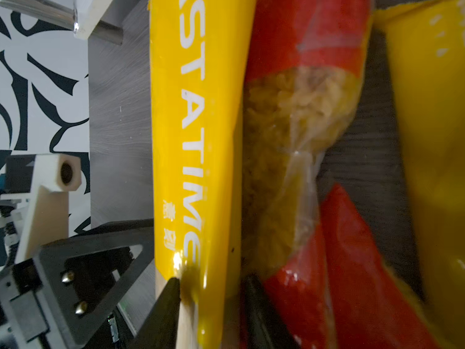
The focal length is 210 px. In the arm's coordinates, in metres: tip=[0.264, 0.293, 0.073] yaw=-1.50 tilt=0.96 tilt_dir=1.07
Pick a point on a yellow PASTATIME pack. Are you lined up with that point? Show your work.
Yellow PASTATIME pack: at (197, 123)
Going straight down, the gripper lands at: (218, 284)
Error right in the image ≈ 0.003 m
Error up in the image ≈ 0.067 m
Image right, in the arm's axes = (cos(yaw), sin(yaw)) = (cos(-1.50), sin(-1.50)) = (0.071, -0.997)
Image up, in the arm's axes = (-sin(yaw), cos(yaw)) = (0.997, 0.071)
Move = error right × image right + error up × image up = 0.003 × (0.071, -0.997) + 0.067 × (0.997, 0.071) = (0.067, 0.002) m
Target = tip + move = (0.264, 0.293) + (0.067, 0.002) = (0.331, 0.295) m
Length of the move = √(0.067² + 0.002²) = 0.067 m
Lined up (within 0.02 m)? 0.067 ≥ 0.02, so no
